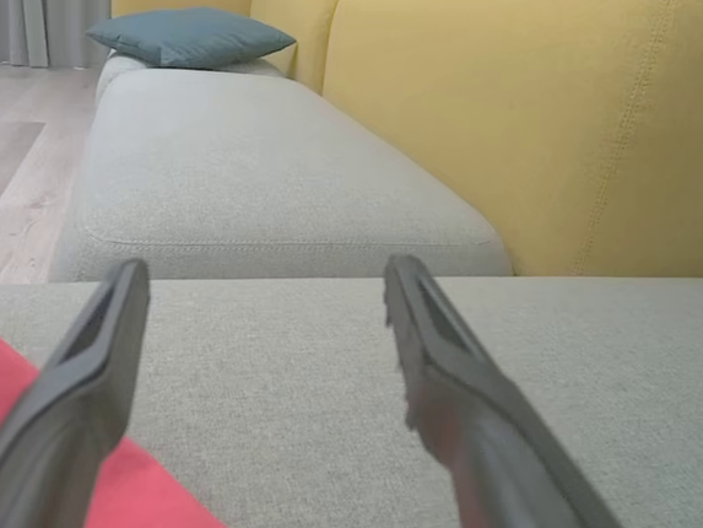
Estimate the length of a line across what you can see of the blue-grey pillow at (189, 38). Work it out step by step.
Real size ≈ 62.3 cm
Edges: (91, 38), (293, 38)
Size in the image = 293 − 91 = 202 px
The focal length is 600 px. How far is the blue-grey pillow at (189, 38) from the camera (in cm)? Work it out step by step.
Distance = focal length × real size ÷ size in the image = 600 × 62.3 ÷ 202 = 185.0 cm
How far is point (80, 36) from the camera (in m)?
3.514
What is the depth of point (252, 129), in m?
1.005
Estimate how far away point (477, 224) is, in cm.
78.1
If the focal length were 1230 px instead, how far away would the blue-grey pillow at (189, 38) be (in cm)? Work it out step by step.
Distance = focal length × real size ÷ size in the image = 1230 × 62.3 ÷ 202 = 379.4 cm
